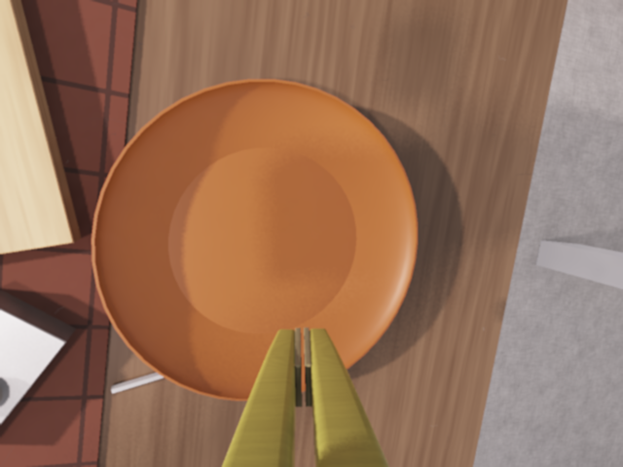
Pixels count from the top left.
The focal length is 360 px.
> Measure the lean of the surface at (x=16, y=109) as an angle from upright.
90 degrees
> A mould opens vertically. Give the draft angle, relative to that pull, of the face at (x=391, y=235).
61 degrees
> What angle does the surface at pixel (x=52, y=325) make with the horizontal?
90 degrees
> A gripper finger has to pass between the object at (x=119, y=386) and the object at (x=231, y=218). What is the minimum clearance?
1.5 cm
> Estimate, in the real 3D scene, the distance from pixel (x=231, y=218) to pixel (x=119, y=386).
11.0 cm
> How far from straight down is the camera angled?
20 degrees
